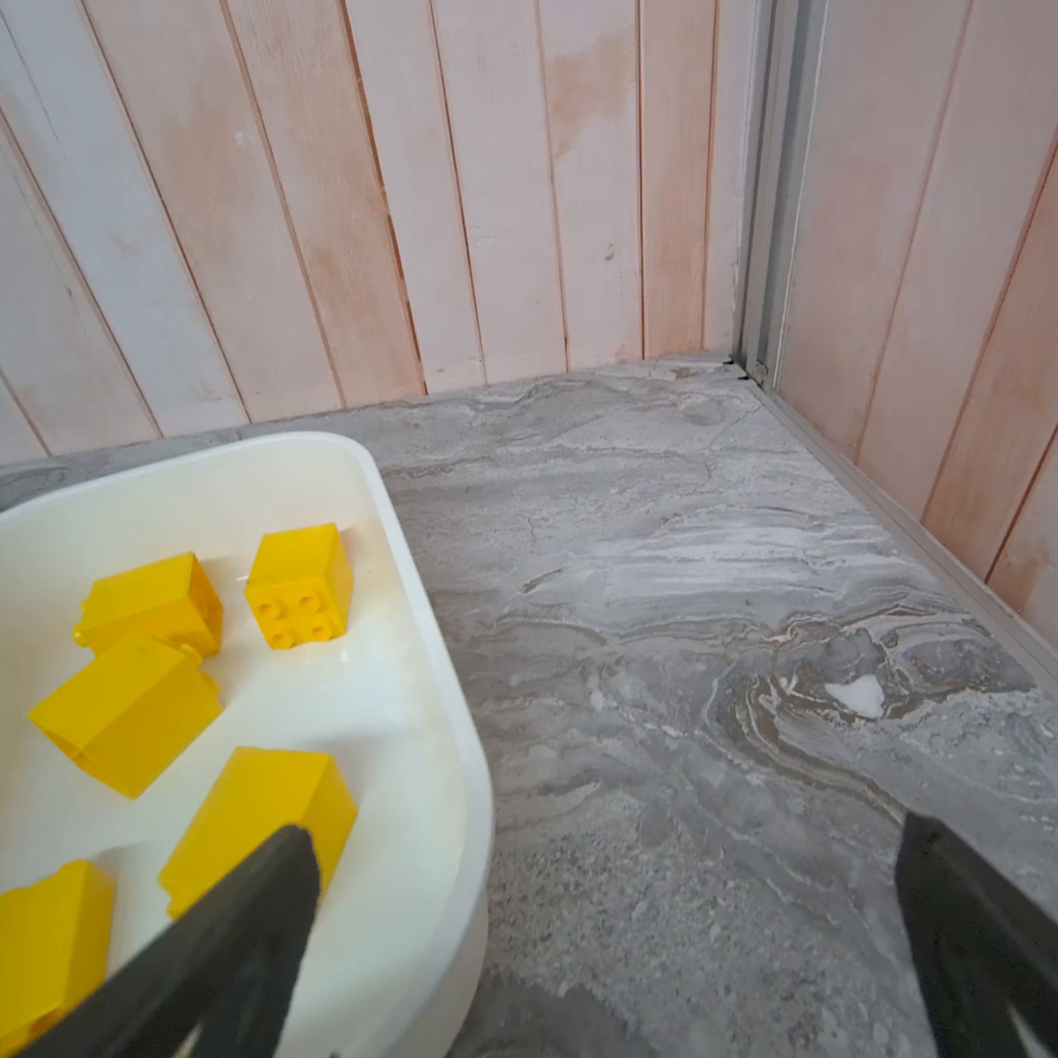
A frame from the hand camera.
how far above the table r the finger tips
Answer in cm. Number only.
9.9
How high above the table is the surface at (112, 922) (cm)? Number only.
0.0
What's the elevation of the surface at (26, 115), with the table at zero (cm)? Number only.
17.7
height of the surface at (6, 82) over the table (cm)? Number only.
19.3
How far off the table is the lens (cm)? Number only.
19.7
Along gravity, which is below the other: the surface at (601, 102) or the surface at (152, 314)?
surface at (152, 314)
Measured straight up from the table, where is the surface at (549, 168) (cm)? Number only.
12.8
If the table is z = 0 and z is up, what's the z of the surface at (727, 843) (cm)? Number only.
0.0
